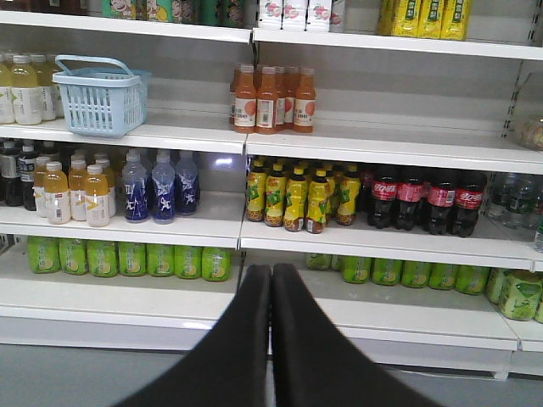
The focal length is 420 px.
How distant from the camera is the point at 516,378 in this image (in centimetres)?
138.2

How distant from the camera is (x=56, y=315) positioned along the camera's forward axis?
1297 mm

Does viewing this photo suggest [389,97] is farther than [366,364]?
Yes

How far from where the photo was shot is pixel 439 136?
1.41 m

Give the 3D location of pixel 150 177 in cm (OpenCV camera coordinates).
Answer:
(-33.1, -3.5, 117.5)

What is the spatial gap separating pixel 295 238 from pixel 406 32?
0.63m

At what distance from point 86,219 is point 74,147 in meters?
0.24

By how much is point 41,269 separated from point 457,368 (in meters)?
1.43

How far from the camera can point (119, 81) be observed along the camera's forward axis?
105.7 cm

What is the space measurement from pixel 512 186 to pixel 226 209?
3.269 feet

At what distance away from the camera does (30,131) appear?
1.15 m

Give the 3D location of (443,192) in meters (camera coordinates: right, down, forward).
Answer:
(0.544, 0.006, 1.323)

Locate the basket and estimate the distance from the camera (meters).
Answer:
[97, 97], 1.074 meters

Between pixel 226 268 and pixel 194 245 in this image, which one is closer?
pixel 194 245

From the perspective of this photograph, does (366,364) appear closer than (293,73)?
Yes

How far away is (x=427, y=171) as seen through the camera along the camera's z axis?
1.21 m

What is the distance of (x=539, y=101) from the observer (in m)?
1.44

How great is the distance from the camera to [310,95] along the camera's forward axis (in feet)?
4.28
